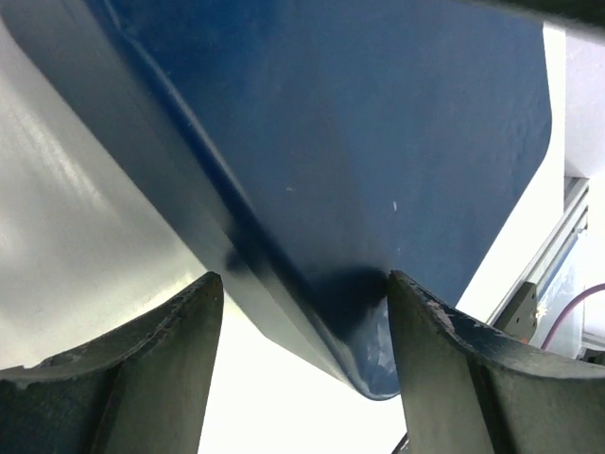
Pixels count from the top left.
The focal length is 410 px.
<question>If you measured straight from the surface at (494, 277) to the surface at (259, 45) with a ruler, what would you get? (in inches) Return JSON.</question>
<answer>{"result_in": 13.6}</answer>
<question>Estimate how far from the lens the surface at (259, 45) is. (in inches) Return JSON.</question>
<answer>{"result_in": 3.6}</answer>
<question>Need to know how much deeper the surface at (402, 436) is than the surface at (65, 221). (in inches) Return JSON.</question>
<answer>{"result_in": 6.7}</answer>
<question>Distance of the surface at (450, 402) from the lens? (in inches) Return JSON.</question>
<answer>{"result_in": 3.3}</answer>
<question>What's the range from the camera to the surface at (494, 277)? (in inches) Return JSON.</question>
<answer>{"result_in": 14.5}</answer>
<question>Estimate depth: the surface at (45, 222). (in inches) Return JSON.</question>
<answer>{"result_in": 4.9}</answer>
<question>Find the depth of the surface at (95, 185). (in inches) Return JSON.</question>
<answer>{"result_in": 5.2}</answer>
